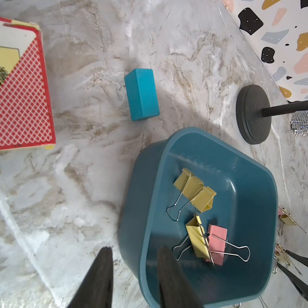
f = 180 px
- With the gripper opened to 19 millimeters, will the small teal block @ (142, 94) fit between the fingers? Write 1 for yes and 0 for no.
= 0
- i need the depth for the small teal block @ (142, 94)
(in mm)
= 199
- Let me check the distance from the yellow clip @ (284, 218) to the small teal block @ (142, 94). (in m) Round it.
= 0.46
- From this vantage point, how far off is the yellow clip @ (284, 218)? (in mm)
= 430
